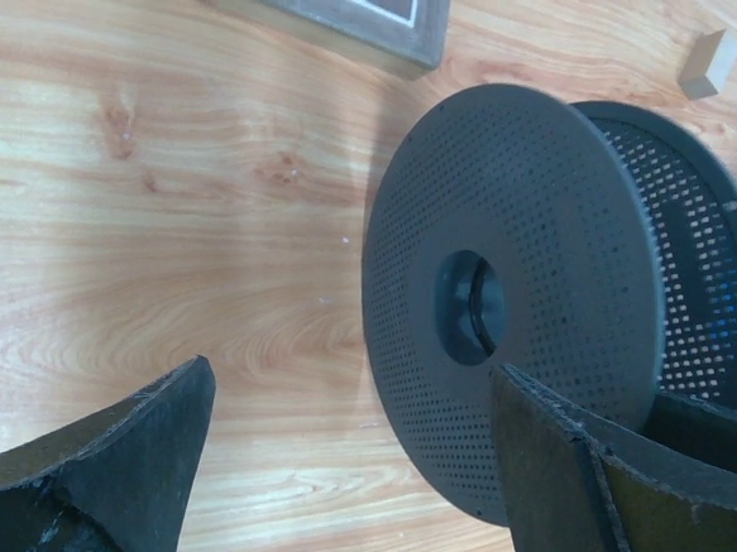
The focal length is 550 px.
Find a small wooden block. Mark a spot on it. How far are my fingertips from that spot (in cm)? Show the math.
Where the fingertips would meet: at (347, 372), depth ~ 14.9 cm
Small wooden block: at (706, 72), depth ~ 45.0 cm
Ahead = object depth - fingertip depth = 45.0 - 14.9 = 30.1 cm
Right of the fingertips ~ 29.6 cm
Down from the fingertips ~ -21.4 cm
Distance = sqrt(ahead**2 + right**2 + down**2) = sqrt(30.1**2 + 29.6**2 + (-21.4)**2) = 47.3 cm
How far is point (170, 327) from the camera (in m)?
0.29
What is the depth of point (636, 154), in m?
0.23
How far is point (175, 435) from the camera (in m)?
0.12
